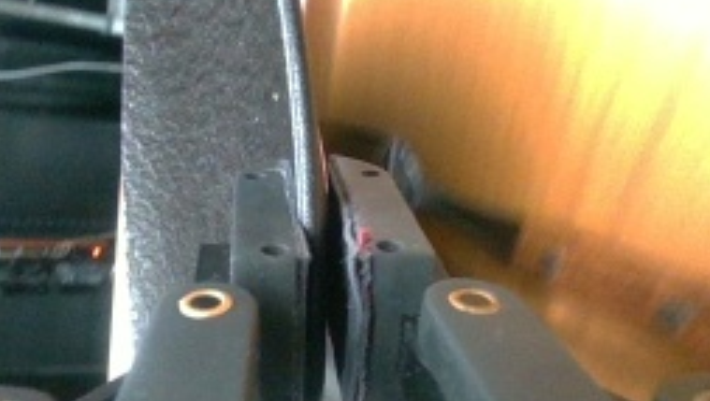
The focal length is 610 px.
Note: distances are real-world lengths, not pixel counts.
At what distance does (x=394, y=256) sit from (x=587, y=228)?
76mm

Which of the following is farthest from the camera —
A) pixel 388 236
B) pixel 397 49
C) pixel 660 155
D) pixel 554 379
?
pixel 397 49

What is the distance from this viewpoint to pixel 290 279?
87mm

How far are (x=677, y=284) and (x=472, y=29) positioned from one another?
0.085 m

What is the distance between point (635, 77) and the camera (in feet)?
0.464

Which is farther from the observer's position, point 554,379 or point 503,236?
point 503,236

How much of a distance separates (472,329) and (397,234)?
0.024 metres

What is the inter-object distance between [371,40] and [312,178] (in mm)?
114

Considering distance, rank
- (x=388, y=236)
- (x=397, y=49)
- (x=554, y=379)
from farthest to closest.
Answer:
(x=397, y=49) → (x=388, y=236) → (x=554, y=379)

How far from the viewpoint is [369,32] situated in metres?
0.212

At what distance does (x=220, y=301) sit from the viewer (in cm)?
7.9

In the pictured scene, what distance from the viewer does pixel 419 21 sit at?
19.3 centimetres

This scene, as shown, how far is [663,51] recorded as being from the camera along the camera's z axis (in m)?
0.137

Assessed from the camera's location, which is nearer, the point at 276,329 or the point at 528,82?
the point at 276,329

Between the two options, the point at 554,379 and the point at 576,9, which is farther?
the point at 576,9

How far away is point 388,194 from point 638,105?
2.52 inches

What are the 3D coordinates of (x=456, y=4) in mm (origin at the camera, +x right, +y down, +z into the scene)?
(28, -55, 182)

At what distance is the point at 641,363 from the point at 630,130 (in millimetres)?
50

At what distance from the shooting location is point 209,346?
0.225ft

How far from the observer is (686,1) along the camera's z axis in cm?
13.4

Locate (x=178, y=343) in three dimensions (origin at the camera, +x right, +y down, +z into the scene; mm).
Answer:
(-21, 17, 69)

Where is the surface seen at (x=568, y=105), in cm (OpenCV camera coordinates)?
(5.0, -2.2, 15.4)

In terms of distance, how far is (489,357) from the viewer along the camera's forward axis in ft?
0.231
